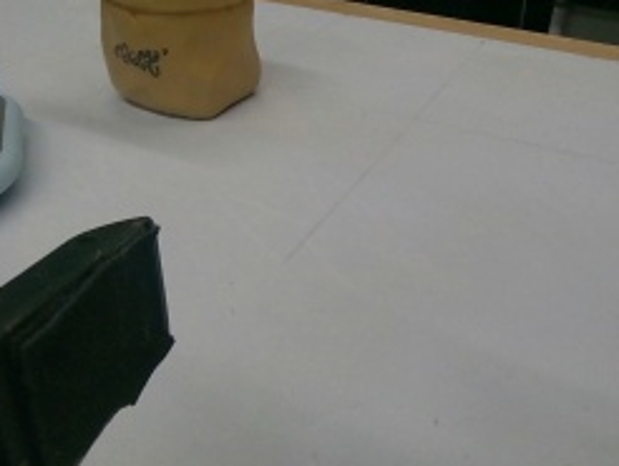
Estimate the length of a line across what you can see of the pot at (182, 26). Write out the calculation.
Actual size ≈ 7.8 cm
Edge pixels: (101, 23), (251, 9)
Size in the image = sqrt((251 - 101)^2 + (23 - 9)^2) = 151 px
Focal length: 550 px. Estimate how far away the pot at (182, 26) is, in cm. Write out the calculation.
Depth = focal length * actual size / size in the image = 550 * 7.8 / 151 = 28.4 cm
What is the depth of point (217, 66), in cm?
28.7
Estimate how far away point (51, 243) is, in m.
0.21
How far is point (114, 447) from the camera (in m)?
0.15
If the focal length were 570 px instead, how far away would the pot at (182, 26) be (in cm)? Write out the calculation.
Depth = focal length * actual size / size in the image = 570 * 7.8 / 151 = 29.4 cm
